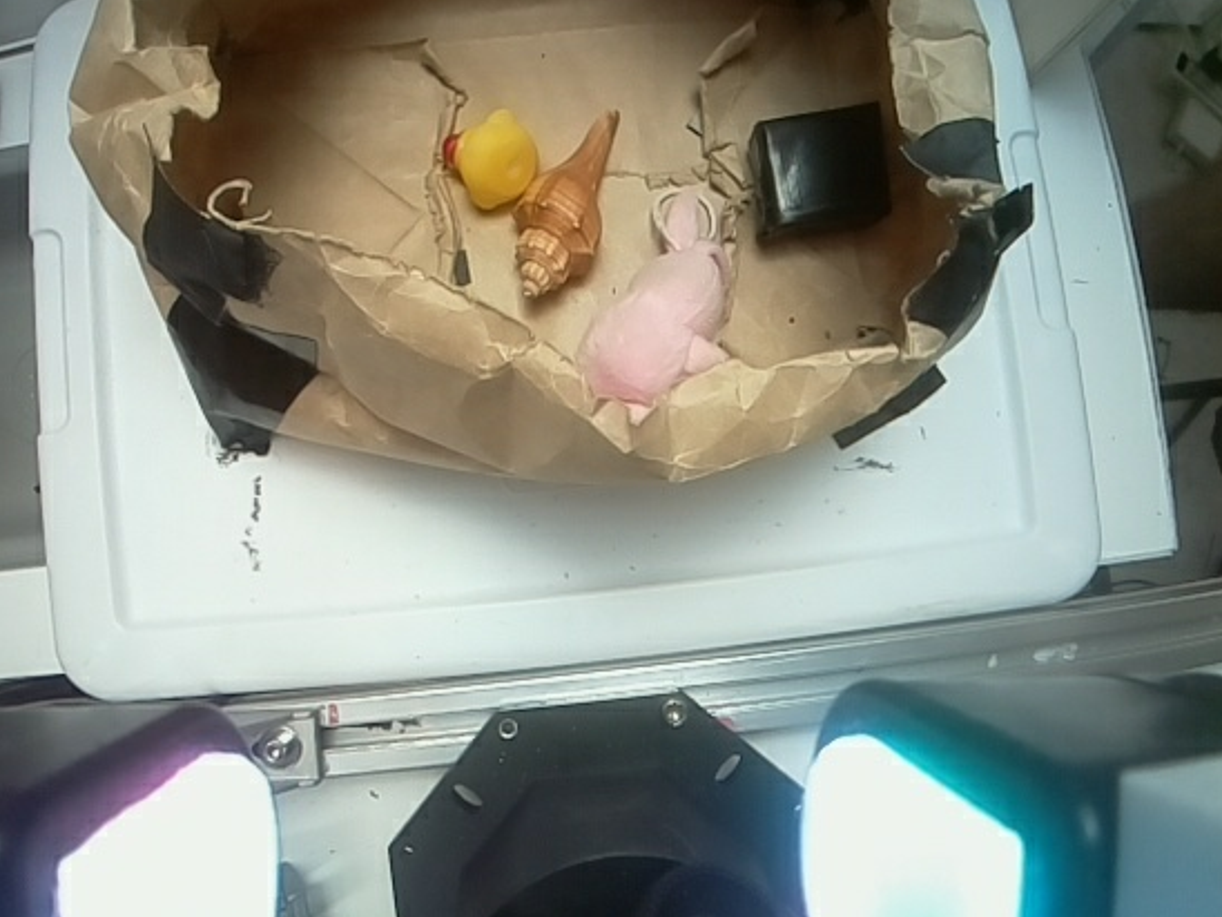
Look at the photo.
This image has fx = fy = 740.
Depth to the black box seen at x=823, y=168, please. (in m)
0.265
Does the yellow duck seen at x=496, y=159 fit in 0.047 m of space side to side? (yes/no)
yes
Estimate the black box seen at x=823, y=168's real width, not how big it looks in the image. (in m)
0.050
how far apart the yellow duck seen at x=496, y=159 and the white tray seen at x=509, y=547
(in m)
0.150
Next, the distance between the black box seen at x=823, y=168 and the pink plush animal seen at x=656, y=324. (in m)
0.089
